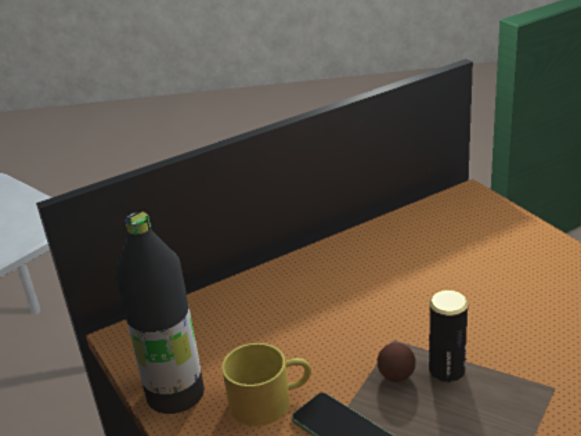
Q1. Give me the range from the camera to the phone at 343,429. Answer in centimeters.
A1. 115.8 centimetres

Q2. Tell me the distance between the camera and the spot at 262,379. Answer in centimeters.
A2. 125.9 centimetres

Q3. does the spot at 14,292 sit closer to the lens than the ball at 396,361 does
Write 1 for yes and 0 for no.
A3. 0

